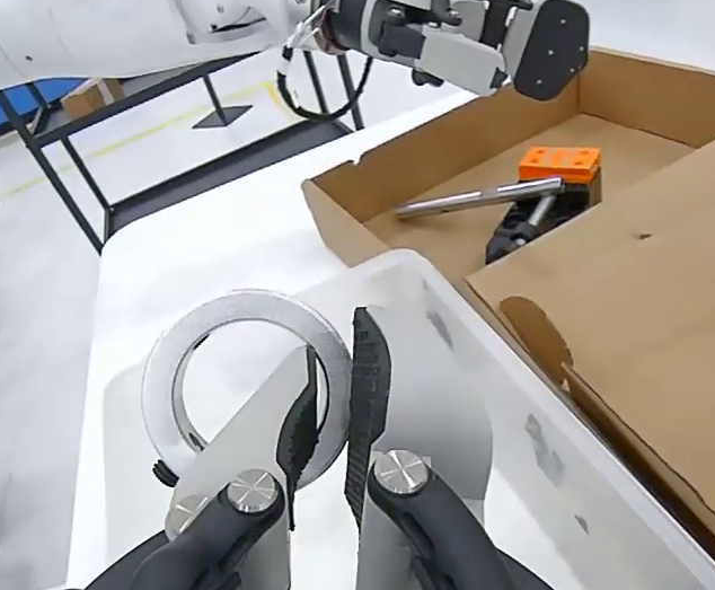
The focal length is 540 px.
Which is the closer of the two, the spot at pixel (237,513) or the metal rod seen at (477,197)?
The spot at pixel (237,513), I think.
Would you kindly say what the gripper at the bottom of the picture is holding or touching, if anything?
The gripper is holding a silvery metal ring by its edge.
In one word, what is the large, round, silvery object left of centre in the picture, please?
Ring
Tell me the distance from the viewpoint to the spot at pixel (146,569). Report lengths in millimeters.
I'd say 72 millimetres.
which of the spot at pixel (266,574) and the spot at pixel (593,373) does the camera see from farther away
the spot at pixel (593,373)
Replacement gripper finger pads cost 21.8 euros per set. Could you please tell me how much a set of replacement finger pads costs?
21.8 euros
depth of the spot at pixel (62,111)
Report lengths in millimeters.
It's about 2191 millimetres away.
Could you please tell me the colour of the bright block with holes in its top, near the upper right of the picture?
Orange
